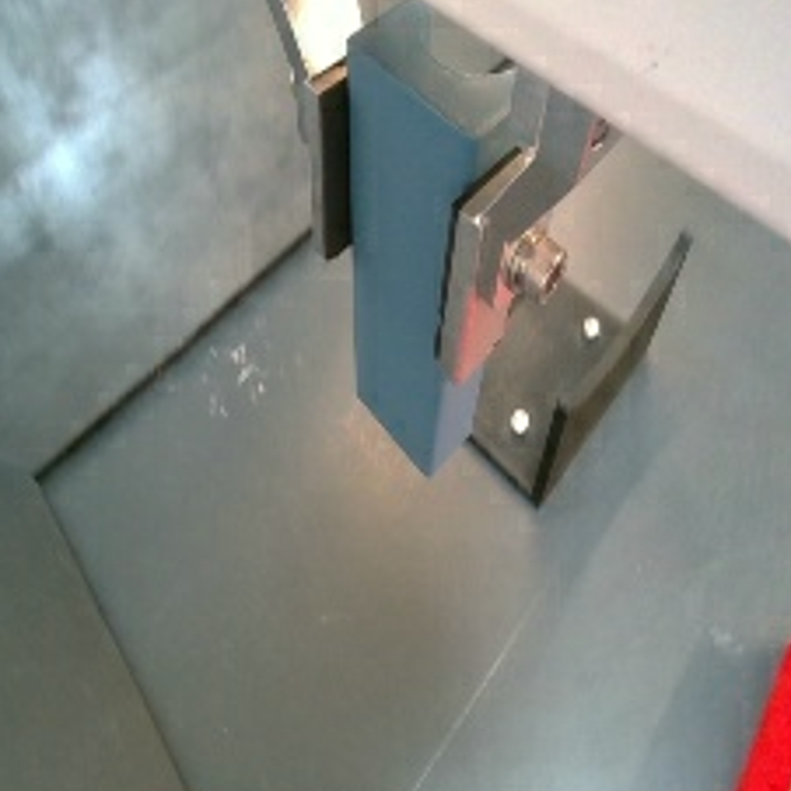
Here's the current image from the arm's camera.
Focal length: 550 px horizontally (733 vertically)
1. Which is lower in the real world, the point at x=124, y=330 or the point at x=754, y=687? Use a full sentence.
The one that's lower is the point at x=754, y=687.
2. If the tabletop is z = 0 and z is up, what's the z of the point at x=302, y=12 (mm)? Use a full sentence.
Measured up from the tabletop, the point at x=302, y=12 is at 230 millimeters.
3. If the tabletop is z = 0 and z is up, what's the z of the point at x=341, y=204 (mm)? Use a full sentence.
Measured up from the tabletop, the point at x=341, y=204 is at 195 millimeters.
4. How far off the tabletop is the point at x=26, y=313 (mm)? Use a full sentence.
The point at x=26, y=313 is 54 millimeters above the tabletop.
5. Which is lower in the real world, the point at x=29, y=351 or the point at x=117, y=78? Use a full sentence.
The one that's lower is the point at x=29, y=351.
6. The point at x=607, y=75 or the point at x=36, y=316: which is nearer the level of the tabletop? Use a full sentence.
The one that's lower is the point at x=36, y=316.
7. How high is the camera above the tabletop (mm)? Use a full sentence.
The camera is 289 millimeters above the tabletop.
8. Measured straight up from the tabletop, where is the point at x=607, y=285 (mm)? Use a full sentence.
Measured up from the tabletop, the point at x=607, y=285 is at 0 millimeters.
